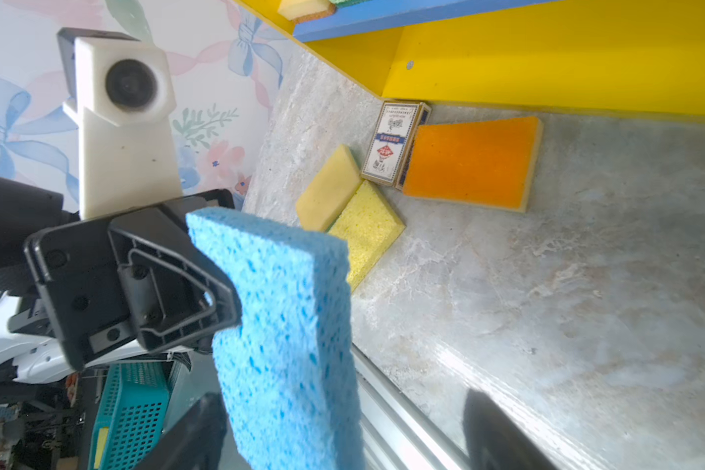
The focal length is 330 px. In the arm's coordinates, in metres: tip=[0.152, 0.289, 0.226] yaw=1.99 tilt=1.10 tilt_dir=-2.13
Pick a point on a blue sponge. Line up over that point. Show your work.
Blue sponge: pixel (283, 358)
Going straight down, the gripper lands at: (343, 410)
Offset right in the image ≈ -0.017 m
Offset up in the image ≈ 0.013 m
Image right, in the arm's axes = (cos(yaw), sin(yaw)) = (cos(1.99), sin(1.99)) = (-0.407, 0.913)
Image up, in the arm's axes = (-sin(yaw), cos(yaw)) = (-0.913, -0.407)
Move = offset right × image right + offset up × image up = -0.017 × (-0.407, 0.913) + 0.013 × (-0.913, -0.407) = (-0.005, -0.021) m
Target = tip + move = (0.152, 0.289) + (-0.005, -0.021) = (0.147, 0.268) m
Length of the move = √((-0.005)² + (-0.021)²) = 0.022 m
Already lined up (within 0.02 m)? 0.022 ≥ 0.02, so no
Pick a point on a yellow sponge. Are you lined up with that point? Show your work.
Yellow sponge: pixel (369, 226)
Going straight down, the gripper lands at: (343, 410)
Offset right in the image ≈ -0.159 m (measured parallel to the ground, though from here the point appears right of the landing spot)
Offset up in the image ≈ 0.142 m
Image right, in the arm's axes = (cos(yaw), sin(yaw)) = (cos(1.99), sin(1.99)) = (-0.407, 0.913)
Image up, in the arm's axes = (-sin(yaw), cos(yaw)) = (-0.913, -0.407)
Move = offset right × image right + offset up × image up = -0.159 × (-0.407, 0.913) + 0.142 × (-0.913, -0.407) = (-0.065, -0.203) m
Target = tip + move = (0.152, 0.289) + (-0.065, -0.203) = (0.087, 0.086) m
Length of the move = √((-0.065)² + (-0.203)²) = 0.213 m
Lined up (within 0.02 m)? 0.213 ≥ 0.02, so no
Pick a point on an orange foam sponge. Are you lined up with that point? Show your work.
Orange foam sponge: pixel (474, 160)
Going straight down, the gripper lands at: (343, 410)
Offset right in the image ≈ -0.028 m (measured parallel to the ground, though from here the point appears right of the landing spot)
Offset up in the image ≈ 0.163 m
Image right, in the arm's axes = (cos(yaw), sin(yaw)) = (cos(1.99), sin(1.99)) = (-0.407, 0.913)
Image up, in the arm's axes = (-sin(yaw), cos(yaw)) = (-0.913, -0.407)
Move = offset right × image right + offset up × image up = -0.028 × (-0.407, 0.913) + 0.163 × (-0.913, -0.407) = (-0.137, -0.092) m
Target = tip + move = (0.152, 0.289) + (-0.137, -0.092) = (0.015, 0.197) m
Length of the move = √((-0.137)² + (-0.092)²) = 0.165 m
Lined up (within 0.02 m)? 0.165 ≥ 0.02, so no
